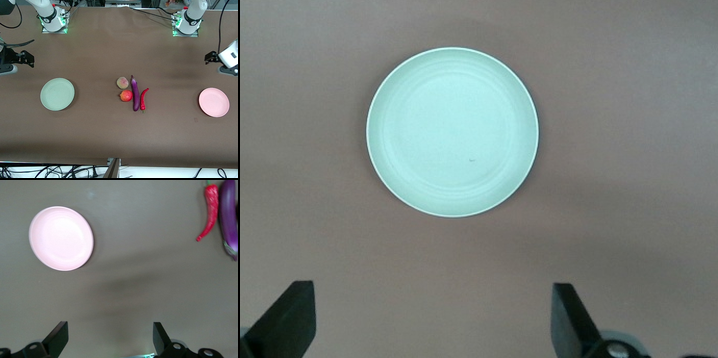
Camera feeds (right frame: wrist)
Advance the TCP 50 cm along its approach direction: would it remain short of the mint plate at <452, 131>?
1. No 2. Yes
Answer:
1
